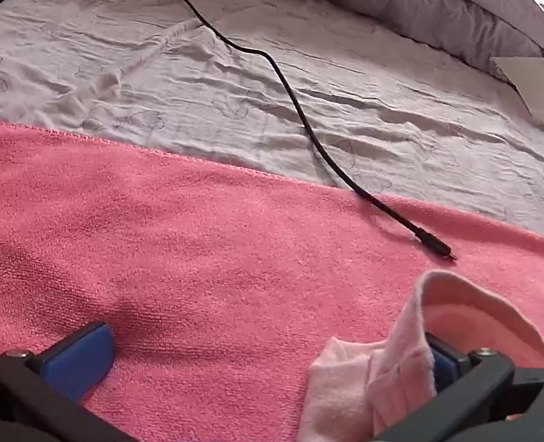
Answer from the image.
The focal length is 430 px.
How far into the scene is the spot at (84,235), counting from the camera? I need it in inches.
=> The camera is 6.7 inches from the spot at (84,235).
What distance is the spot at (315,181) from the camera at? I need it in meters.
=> 0.261 meters.
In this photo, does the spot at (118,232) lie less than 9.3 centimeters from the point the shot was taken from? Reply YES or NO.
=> NO.
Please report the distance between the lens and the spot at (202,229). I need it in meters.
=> Somewhere near 0.193 meters.
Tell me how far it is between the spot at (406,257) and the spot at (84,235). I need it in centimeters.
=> About 15.8 centimeters apart.
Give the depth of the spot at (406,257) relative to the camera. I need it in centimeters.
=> 21.9 centimeters or so.
